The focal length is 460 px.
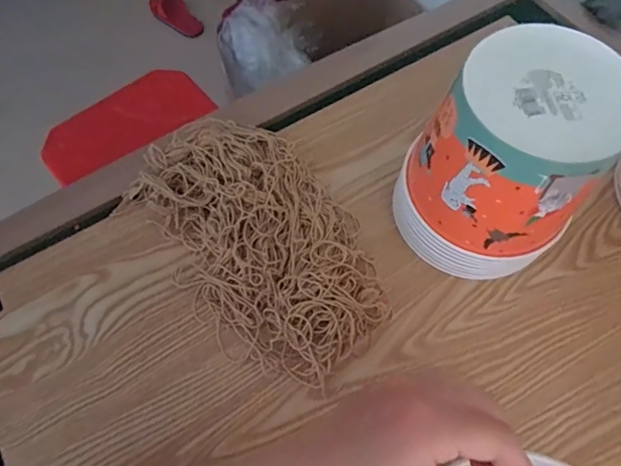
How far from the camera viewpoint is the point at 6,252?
50.0cm

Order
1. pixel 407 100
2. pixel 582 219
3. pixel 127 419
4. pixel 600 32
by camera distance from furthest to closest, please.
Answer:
pixel 600 32
pixel 407 100
pixel 582 219
pixel 127 419

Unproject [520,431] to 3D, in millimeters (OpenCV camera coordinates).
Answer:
(187, 177, 419)

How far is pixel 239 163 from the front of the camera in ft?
1.541

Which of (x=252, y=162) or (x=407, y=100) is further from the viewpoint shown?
(x=407, y=100)

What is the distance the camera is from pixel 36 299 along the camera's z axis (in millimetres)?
469

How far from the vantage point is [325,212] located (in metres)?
0.473

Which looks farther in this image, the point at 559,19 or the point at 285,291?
the point at 559,19

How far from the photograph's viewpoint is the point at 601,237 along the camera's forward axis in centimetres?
50.0

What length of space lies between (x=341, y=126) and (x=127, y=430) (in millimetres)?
391

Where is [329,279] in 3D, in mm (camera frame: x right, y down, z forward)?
(18, 44, 435)

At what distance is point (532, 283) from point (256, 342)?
0.926 ft

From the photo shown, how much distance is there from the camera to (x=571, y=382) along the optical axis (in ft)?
1.436

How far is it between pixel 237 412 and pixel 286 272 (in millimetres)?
136

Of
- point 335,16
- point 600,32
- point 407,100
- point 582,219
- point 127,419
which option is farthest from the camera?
point 335,16

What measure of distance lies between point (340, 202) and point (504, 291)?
190 mm

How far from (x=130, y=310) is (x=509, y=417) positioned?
37.1 cm

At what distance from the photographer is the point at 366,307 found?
440 mm

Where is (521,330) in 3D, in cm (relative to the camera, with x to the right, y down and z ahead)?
(20.4, 9.4, 45.8)

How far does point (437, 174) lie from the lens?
397 millimetres

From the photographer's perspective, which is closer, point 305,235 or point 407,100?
point 305,235

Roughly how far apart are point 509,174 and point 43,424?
0.451m

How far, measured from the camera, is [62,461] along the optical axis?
0.404m
